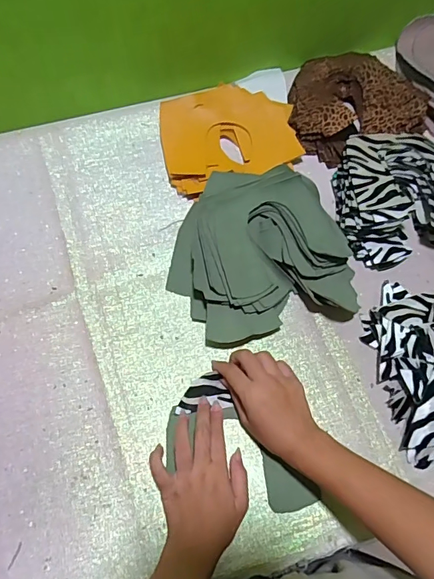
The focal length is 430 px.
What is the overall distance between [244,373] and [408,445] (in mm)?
193

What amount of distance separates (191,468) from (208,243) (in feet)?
0.80

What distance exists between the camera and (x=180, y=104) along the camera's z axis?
0.60 metres

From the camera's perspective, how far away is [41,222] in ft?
1.83

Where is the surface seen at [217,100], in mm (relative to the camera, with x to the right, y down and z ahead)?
(0, -268, 615)

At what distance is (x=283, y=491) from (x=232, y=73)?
559mm

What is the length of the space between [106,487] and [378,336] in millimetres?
343

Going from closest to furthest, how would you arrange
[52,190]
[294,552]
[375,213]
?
[294,552], [375,213], [52,190]

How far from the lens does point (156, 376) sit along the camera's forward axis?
0.49 meters

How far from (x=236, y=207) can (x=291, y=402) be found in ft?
0.74

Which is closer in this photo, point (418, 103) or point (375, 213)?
point (375, 213)

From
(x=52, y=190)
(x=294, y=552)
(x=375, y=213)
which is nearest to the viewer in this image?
(x=294, y=552)

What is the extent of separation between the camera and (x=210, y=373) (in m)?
0.49

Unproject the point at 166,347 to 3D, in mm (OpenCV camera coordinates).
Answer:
(-59, 67, 508)

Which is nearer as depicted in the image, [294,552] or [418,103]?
[294,552]

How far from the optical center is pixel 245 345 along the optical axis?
51.0 centimetres

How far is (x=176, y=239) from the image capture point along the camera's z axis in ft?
1.81

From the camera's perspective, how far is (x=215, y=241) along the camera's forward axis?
1.648 ft

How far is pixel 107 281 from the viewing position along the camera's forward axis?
0.54m

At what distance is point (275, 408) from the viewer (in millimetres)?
430

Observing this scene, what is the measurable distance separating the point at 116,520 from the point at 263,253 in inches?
12.81

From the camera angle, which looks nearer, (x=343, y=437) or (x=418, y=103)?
(x=343, y=437)

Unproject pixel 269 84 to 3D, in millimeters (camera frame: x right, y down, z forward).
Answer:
(77, -303, 644)
